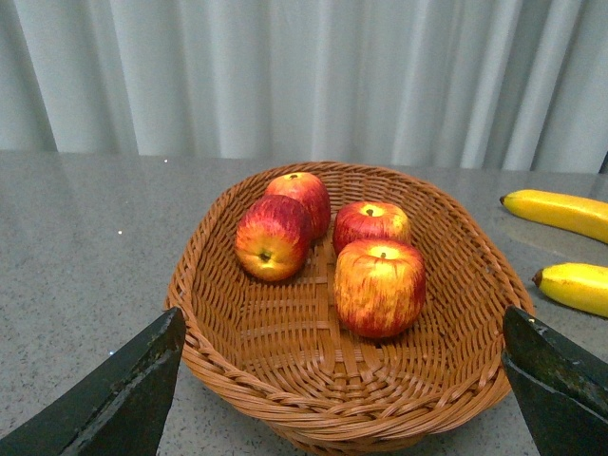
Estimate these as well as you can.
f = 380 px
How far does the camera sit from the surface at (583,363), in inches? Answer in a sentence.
From the viewpoint of this photo, the surface at (583,363) is 3.0 inches away.
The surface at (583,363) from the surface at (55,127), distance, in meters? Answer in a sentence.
As the crow flies, the surface at (583,363) to the surface at (55,127) is 0.805 meters.
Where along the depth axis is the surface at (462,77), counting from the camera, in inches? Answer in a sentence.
Measured from the camera, the surface at (462,77) is 24.1 inches away.
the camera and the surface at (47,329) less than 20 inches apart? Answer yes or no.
Yes
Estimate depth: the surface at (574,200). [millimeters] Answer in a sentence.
The surface at (574,200) sits 457 millimeters from the camera.
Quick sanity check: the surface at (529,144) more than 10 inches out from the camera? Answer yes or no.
Yes
